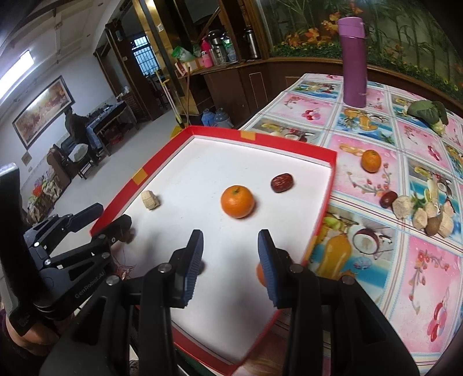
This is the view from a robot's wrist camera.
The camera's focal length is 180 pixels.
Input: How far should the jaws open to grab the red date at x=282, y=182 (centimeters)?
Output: approx. 2.0 cm
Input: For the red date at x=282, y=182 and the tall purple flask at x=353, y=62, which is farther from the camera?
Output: the tall purple flask
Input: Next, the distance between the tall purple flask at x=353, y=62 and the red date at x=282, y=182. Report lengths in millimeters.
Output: approx. 340 mm
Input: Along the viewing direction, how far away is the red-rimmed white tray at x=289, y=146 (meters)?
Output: approx. 0.234 m
